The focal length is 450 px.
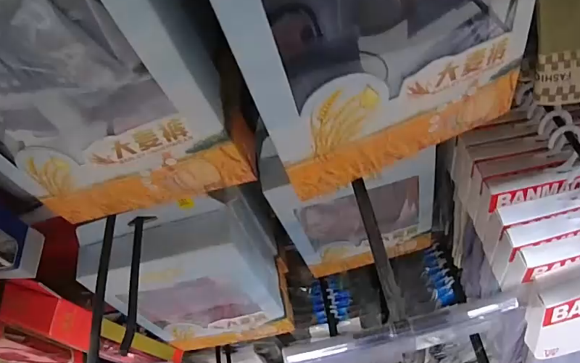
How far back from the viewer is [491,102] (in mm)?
217

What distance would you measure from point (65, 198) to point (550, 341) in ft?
1.038

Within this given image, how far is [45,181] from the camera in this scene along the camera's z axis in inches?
8.67

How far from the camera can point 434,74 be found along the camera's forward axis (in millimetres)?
179

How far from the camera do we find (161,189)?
0.789 ft

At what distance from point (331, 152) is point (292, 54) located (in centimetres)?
15.1

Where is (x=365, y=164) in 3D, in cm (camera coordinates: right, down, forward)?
(3.7, -0.9, 22.2)

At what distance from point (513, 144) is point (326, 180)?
0.591 ft

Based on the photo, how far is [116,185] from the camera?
235 millimetres

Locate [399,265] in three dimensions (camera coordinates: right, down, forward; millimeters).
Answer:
(152, 117, 603)

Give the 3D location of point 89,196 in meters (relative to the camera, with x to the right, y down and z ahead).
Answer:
(-0.117, 0.008, 0.242)

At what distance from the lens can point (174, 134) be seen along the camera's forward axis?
0.203m

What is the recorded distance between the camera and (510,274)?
275 mm

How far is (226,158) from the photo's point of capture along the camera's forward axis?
0.227m

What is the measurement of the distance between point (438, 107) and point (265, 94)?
0.290 ft

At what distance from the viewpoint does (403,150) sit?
0.222 m
